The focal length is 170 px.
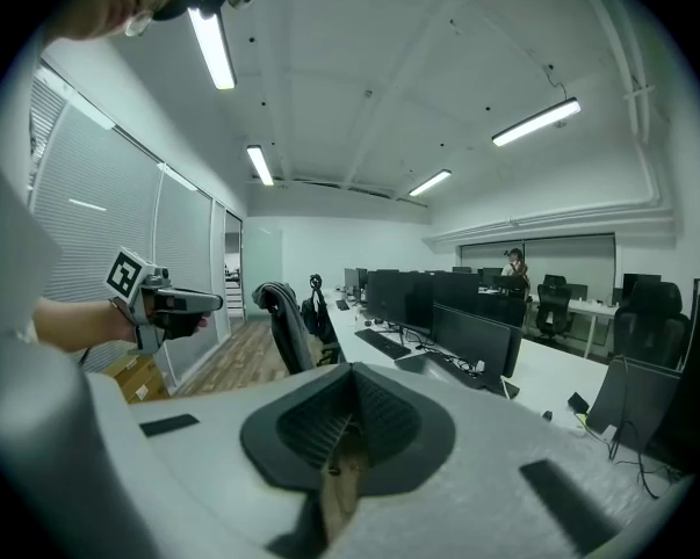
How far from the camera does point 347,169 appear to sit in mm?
3736

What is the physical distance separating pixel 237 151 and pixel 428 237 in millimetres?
5106

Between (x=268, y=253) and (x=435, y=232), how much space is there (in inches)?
185.30

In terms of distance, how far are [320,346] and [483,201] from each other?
4462 millimetres

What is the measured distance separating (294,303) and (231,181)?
11.089ft

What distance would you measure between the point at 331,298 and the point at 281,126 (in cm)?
296.2

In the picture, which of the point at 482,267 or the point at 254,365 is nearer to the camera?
the point at 254,365

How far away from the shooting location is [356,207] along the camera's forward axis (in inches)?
178.04

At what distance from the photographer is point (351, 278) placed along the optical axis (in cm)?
281.0

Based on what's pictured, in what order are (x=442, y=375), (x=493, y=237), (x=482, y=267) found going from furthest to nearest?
(x=482, y=267), (x=493, y=237), (x=442, y=375)

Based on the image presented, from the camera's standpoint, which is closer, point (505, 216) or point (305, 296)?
point (505, 216)

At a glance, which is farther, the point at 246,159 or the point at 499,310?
the point at 246,159

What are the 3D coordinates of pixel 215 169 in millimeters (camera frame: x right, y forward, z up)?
(-2174, 2117, 1762)

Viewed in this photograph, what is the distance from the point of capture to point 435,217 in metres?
4.781

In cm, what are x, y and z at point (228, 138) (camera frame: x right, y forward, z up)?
(-220.0, 223.2, 253.3)

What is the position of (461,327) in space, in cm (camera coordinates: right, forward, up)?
(59.7, 82.6, -26.0)

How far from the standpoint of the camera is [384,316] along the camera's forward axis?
1292 mm

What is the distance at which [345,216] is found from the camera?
444.2cm

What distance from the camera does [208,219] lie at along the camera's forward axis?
7.110 feet

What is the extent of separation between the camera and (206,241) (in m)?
2.159

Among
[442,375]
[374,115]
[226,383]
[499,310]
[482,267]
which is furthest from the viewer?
[482,267]

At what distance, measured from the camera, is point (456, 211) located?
3.954 m

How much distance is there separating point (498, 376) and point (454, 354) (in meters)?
0.296
